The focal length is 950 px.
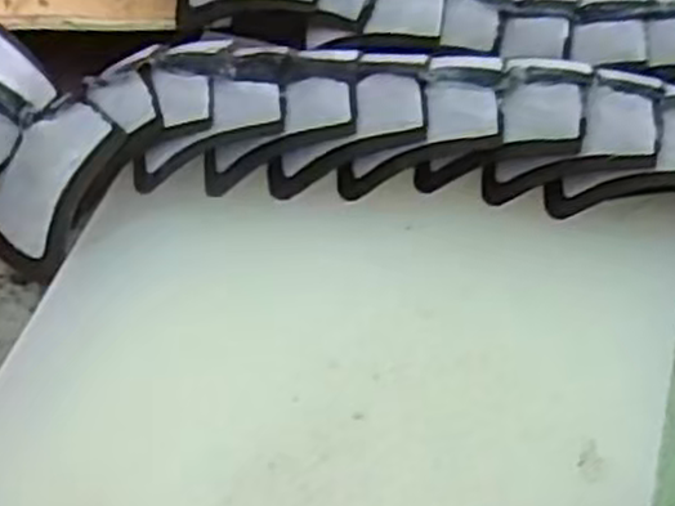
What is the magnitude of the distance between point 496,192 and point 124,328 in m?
0.167

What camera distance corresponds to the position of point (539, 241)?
398mm

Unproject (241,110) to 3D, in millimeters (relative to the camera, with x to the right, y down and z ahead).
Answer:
(-41, -61, 405)

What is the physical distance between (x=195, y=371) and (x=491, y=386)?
114mm

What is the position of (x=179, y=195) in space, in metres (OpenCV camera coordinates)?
(-0.069, -0.026, 0.418)

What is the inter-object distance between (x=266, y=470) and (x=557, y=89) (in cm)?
19.4

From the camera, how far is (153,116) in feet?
1.353

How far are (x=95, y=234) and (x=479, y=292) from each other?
0.164 m

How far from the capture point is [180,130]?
1.352 ft

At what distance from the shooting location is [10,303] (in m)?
0.424

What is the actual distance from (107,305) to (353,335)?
10.0cm

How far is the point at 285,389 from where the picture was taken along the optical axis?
36.4 centimetres

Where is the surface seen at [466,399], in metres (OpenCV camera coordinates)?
(0.049, 0.056, 0.358)

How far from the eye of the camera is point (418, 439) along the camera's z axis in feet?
1.148

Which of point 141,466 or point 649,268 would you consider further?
point 649,268

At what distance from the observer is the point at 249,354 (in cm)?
37.2

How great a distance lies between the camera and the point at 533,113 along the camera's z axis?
39.3 cm

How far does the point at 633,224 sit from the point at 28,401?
0.837ft

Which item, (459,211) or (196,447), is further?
(459,211)

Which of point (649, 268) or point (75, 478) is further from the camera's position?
point (649, 268)

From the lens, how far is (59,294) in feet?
1.288
